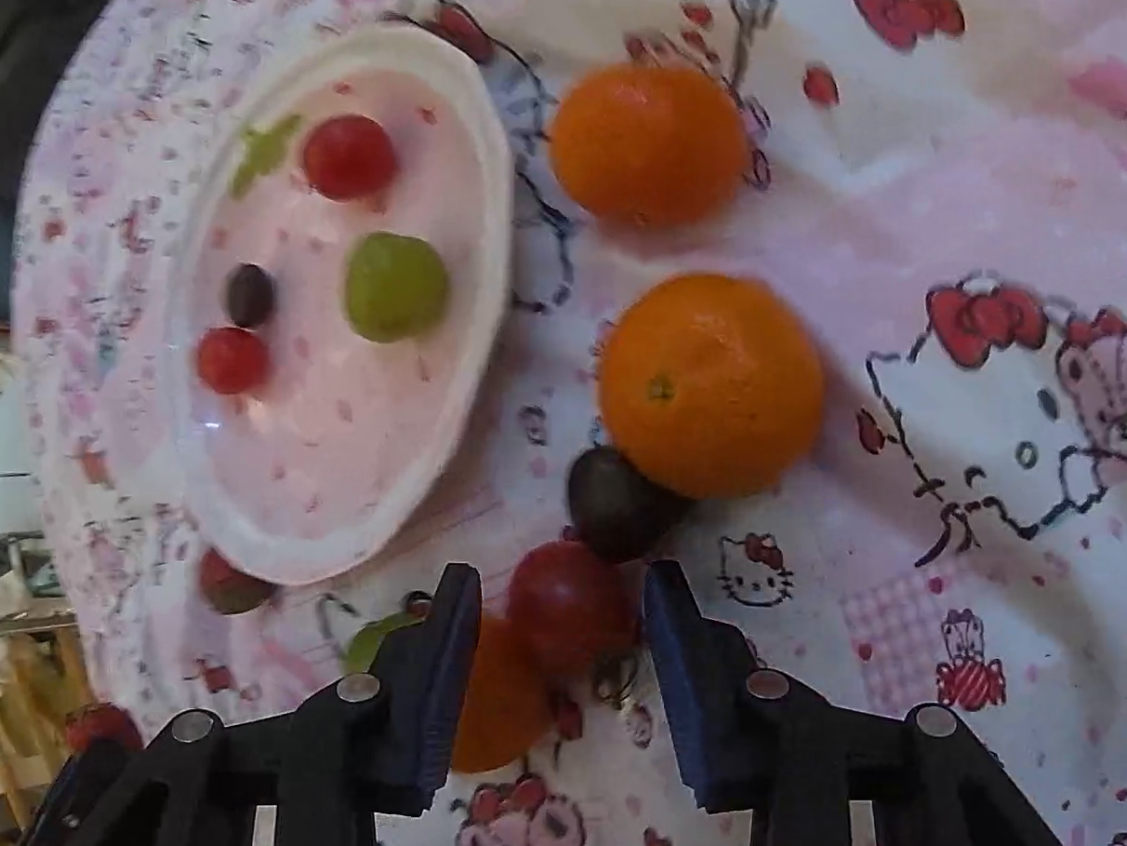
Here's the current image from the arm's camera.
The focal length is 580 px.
With the gripper opened to 0.02 m, will the orange at <712, 375> fit between the fingers? -> No
Let me know the depth of the plate. -> Approximately 0.198 m
Quick one: the green fruit at <397, 287> or the orange at <712, 375>, which is farther out from the camera? -> The green fruit
